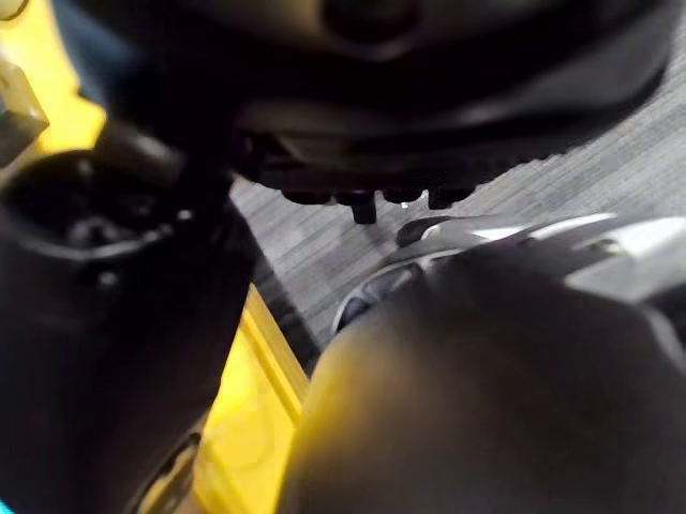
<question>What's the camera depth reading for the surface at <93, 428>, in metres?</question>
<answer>0.056 metres</answer>
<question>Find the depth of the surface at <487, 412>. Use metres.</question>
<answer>0.071 metres</answer>
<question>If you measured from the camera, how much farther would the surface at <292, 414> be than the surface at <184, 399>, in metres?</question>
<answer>0.404 metres</answer>
